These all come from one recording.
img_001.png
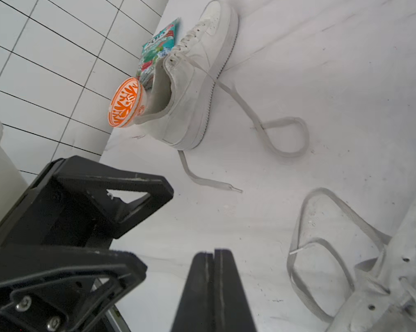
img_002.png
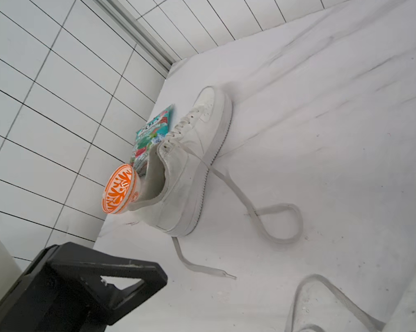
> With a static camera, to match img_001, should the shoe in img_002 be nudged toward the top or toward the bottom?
toward the top
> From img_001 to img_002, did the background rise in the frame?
no
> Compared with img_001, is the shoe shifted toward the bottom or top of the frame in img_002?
bottom
